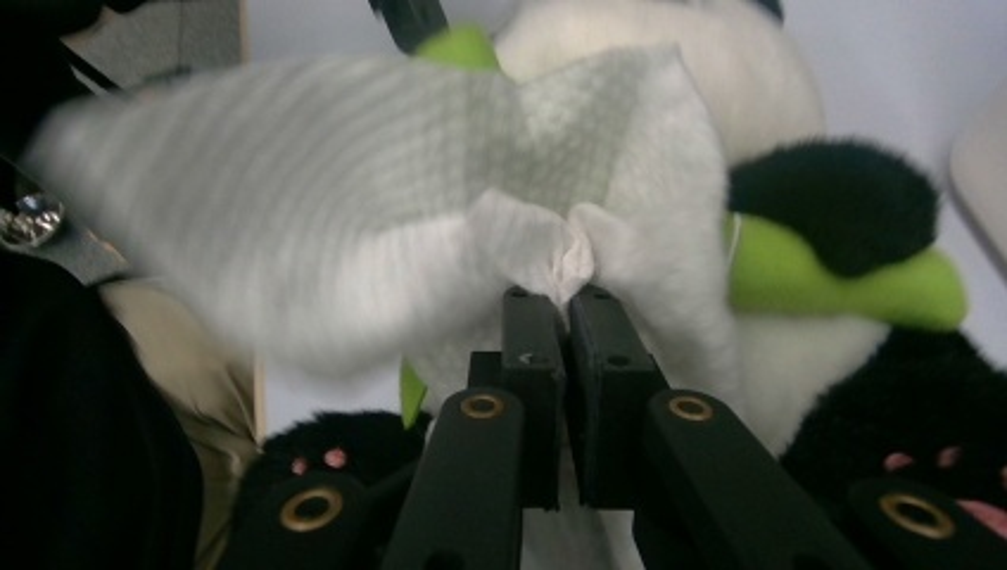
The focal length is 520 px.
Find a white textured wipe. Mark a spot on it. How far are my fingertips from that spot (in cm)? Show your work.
Where the fingertips would meet: at (544, 315), depth ≈ 11.2 cm
White textured wipe: at (393, 200), depth ≈ 12.3 cm
Ahead = object depth - fingertip depth = 12.3 - 11.2 = 1.1 cm
Right of the fingertips ≈ -3.5 cm
Down from the fingertips ≈ -2.7 cm
Total distance = √(ahead² + right² + down²) = √(1.1² + (-3.5)² + (-2.7)²) = 4.6 cm
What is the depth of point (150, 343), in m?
0.328
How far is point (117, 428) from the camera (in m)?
0.285
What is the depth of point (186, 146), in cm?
9.7
